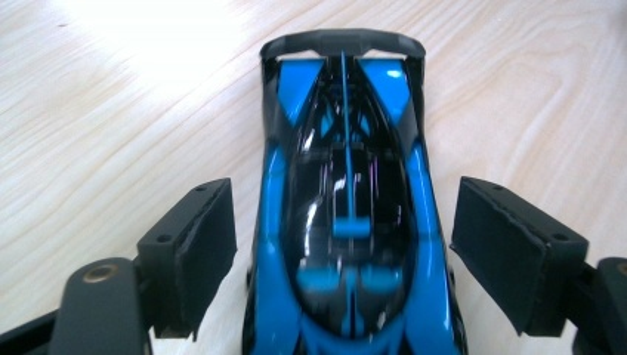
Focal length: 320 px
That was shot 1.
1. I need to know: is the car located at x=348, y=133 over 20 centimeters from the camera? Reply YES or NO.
NO
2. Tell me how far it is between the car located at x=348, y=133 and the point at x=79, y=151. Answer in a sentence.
distance from the car located at x=348, y=133 to the point at x=79, y=151 is roughly 12.8 centimeters
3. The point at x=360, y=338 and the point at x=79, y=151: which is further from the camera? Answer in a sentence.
Of the point at x=360, y=338 and the point at x=79, y=151, the camera is farther from the point at x=79, y=151.
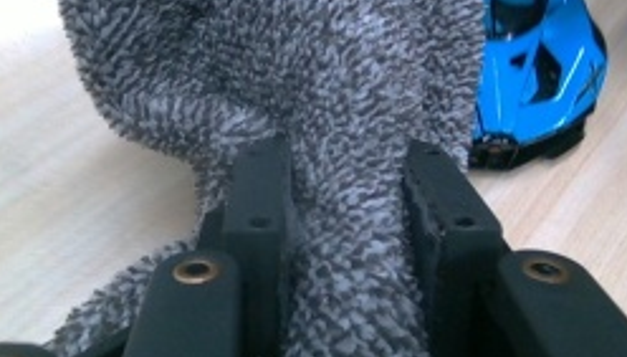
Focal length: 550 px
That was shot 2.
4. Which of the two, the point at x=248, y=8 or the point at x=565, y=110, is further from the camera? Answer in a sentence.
Of the point at x=248, y=8 and the point at x=565, y=110, the one sitting further away is the point at x=565, y=110.
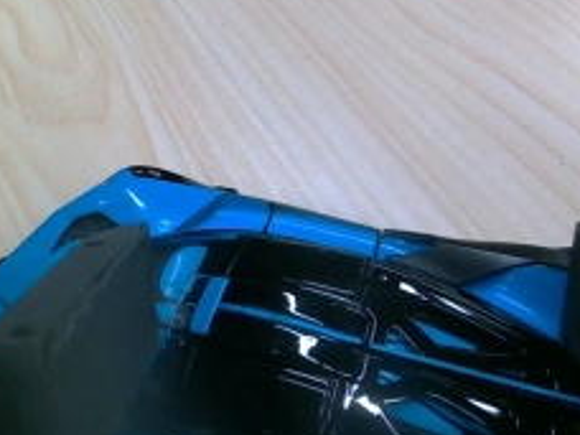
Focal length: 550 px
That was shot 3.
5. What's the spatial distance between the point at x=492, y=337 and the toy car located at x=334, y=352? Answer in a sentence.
From the point at x=492, y=337 to the toy car located at x=334, y=352 it is 2.9 centimeters.
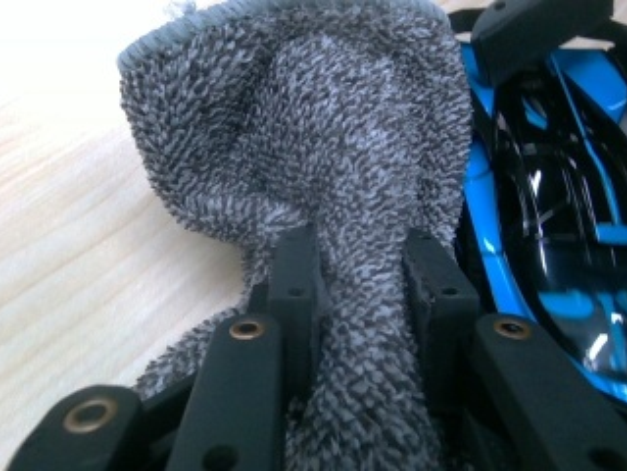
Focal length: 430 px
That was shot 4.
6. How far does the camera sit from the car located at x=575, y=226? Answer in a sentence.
From the viewpoint of this photo, the car located at x=575, y=226 is 10.5 centimeters away.
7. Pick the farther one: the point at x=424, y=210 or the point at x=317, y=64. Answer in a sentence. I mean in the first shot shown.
For the point at x=424, y=210 versus the point at x=317, y=64, the deeper object is the point at x=317, y=64.
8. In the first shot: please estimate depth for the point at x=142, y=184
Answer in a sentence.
Along the camera's viewing axis, the point at x=142, y=184 is 14.3 centimeters out.
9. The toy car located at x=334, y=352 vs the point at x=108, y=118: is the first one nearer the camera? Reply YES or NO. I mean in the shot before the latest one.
YES
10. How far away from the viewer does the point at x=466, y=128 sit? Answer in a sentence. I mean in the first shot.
The camera is separated from the point at x=466, y=128 by 15.6 centimeters.
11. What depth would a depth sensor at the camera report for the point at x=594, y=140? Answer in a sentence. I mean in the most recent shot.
From where the picture was taken, the point at x=594, y=140 is about 11.5 centimeters away.
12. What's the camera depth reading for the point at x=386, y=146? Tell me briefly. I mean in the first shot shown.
The depth of the point at x=386, y=146 is 11.5 centimeters.
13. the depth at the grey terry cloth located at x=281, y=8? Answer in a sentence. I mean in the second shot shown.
The grey terry cloth located at x=281, y=8 lies at roughly 9.2 centimeters from the camera.
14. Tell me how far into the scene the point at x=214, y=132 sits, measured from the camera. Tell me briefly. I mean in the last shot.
The point at x=214, y=132 is at a depth of 9.4 centimeters.
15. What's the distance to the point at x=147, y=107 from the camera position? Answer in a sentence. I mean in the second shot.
In camera coordinates, the point at x=147, y=107 has a depth of 9.7 centimeters.
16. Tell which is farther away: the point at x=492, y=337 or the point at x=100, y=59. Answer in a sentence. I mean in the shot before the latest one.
Between the point at x=492, y=337 and the point at x=100, y=59, the object deeper in the scene is the point at x=100, y=59.
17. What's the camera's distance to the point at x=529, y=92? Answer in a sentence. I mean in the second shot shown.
The point at x=529, y=92 lies at roughly 15.7 centimeters from the camera.
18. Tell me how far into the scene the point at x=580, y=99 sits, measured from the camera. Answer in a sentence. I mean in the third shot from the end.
Relative to the camera, the point at x=580, y=99 sits at a depth of 15.8 centimeters.
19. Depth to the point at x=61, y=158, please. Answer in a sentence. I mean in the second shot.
The point at x=61, y=158 appears at a camera distance of 14.8 centimeters.
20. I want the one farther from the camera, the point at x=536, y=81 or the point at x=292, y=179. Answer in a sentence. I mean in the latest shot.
Of the point at x=536, y=81 and the point at x=292, y=179, the one with the larger depth is the point at x=536, y=81.
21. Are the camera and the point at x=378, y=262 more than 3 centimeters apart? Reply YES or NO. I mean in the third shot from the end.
YES
